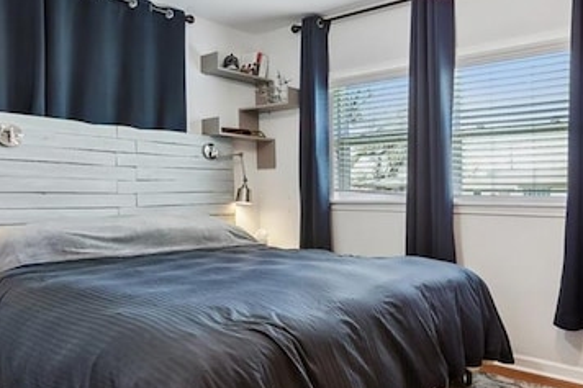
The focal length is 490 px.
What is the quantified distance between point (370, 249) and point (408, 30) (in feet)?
5.34

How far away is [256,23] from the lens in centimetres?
431

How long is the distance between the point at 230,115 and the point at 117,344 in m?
3.18

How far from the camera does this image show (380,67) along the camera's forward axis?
3690mm

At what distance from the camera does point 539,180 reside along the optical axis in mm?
2977

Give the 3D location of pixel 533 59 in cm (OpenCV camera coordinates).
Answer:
(153, -84, 303)

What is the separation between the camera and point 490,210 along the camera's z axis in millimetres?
3112

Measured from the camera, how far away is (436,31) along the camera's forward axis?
3.28 m

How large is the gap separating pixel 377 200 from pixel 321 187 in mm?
473

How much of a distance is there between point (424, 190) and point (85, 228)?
2.12 m

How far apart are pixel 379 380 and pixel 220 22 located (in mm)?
3456

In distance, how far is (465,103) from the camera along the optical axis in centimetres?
332

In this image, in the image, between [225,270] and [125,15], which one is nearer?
[225,270]

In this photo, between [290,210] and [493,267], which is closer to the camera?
[493,267]

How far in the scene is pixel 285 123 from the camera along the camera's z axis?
171 inches

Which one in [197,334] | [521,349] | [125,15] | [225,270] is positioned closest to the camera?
[197,334]

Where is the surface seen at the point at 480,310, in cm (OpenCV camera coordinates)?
(97, 59, 238)

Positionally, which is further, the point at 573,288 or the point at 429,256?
the point at 429,256

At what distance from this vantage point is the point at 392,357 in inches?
70.5

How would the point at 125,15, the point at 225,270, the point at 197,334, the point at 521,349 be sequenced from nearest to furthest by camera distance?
the point at 197,334, the point at 225,270, the point at 521,349, the point at 125,15

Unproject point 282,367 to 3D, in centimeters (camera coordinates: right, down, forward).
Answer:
(-2, 50, 139)

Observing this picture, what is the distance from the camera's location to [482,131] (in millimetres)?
3241

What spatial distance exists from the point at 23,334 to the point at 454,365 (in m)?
1.72
